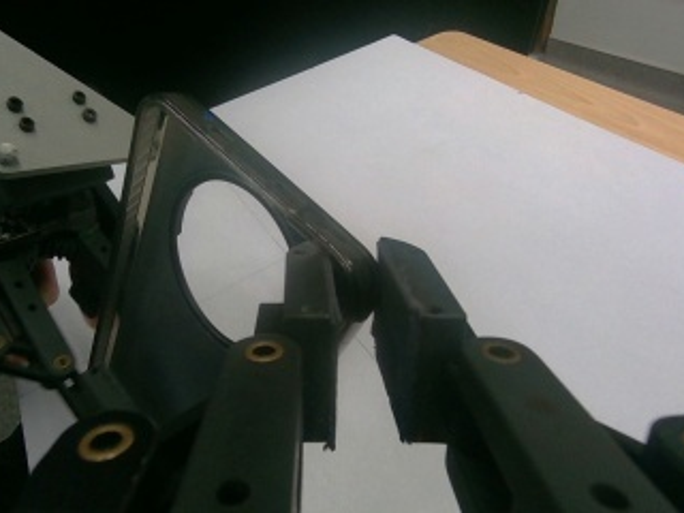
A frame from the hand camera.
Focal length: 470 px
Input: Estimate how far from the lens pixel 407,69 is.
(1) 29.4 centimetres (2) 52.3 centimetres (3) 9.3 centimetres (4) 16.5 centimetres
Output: (2)
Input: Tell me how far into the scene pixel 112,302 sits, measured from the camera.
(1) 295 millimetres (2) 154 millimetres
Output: (2)
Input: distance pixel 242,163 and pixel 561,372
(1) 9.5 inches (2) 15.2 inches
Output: (1)
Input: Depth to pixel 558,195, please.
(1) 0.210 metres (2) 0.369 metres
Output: (2)
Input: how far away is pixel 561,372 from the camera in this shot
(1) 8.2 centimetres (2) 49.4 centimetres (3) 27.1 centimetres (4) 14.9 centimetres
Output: (3)
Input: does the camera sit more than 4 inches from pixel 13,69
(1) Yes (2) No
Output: (1)
